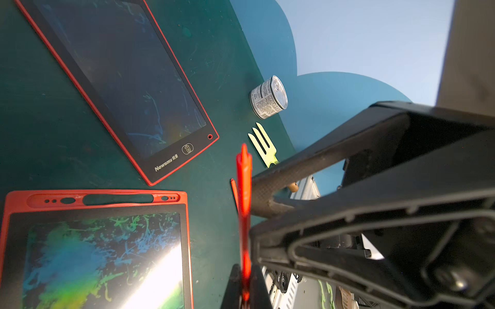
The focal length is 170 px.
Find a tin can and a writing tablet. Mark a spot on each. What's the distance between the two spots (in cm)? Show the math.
Tin can: pixel (267, 95), depth ≈ 37.5 cm
Writing tablet: pixel (105, 41), depth ≈ 19.1 cm
Gap in the image plane ≈ 20.3 cm
Depth gap = 37.5 - 19.1 = 18.4 cm
Total distance = √(gap in the image plane² + depth gap²) = √(20.3² + 18.4²) = 27.4 cm
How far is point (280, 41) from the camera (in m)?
0.466
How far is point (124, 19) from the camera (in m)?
0.212
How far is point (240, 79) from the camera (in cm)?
39.0
